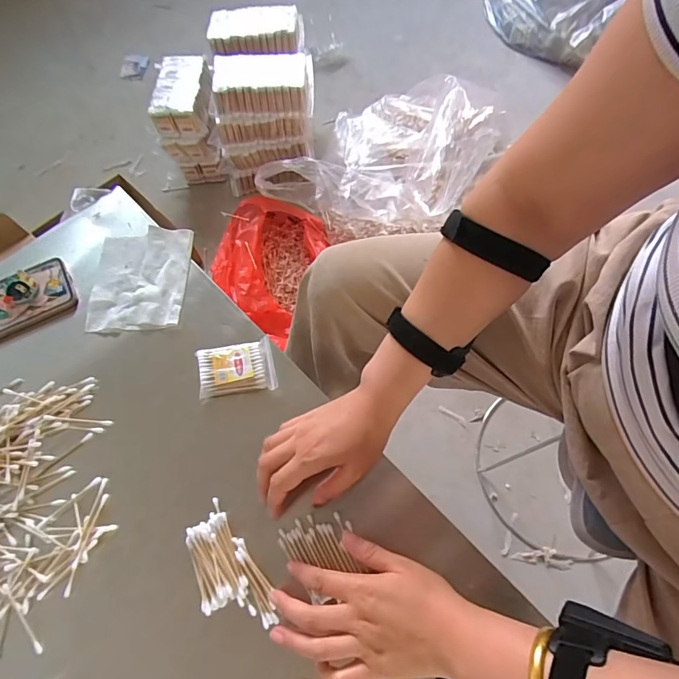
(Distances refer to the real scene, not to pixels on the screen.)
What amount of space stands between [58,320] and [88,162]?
87.9 centimetres

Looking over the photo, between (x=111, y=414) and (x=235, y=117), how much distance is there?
0.752 metres

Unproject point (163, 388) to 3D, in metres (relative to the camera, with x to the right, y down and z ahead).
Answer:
(-0.205, 0.056, 0.502)

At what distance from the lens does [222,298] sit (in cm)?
55.1

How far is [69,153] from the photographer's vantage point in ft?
3.835

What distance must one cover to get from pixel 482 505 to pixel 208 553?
2.034 feet

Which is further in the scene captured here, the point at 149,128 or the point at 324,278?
the point at 149,128

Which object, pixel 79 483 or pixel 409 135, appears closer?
pixel 79 483

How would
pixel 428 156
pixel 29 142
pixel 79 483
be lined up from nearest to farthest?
pixel 79 483 → pixel 428 156 → pixel 29 142

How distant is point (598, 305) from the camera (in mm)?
384

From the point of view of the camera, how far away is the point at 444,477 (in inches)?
34.92

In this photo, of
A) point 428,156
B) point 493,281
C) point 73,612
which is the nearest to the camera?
point 493,281

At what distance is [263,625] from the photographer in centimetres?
40.5

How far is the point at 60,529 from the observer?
43.4cm

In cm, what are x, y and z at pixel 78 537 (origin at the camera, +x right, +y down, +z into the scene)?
(-25.9, 19.6, 42.8)

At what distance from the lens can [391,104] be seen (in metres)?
1.076

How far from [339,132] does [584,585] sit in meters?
1.091

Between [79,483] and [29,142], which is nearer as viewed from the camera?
[79,483]

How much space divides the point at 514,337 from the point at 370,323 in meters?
0.155

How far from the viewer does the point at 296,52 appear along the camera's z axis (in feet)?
3.260

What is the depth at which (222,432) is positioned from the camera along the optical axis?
1.631 ft

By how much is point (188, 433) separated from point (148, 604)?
0.545ft

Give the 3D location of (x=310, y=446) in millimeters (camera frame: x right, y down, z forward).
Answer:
(-27, 99, 398)
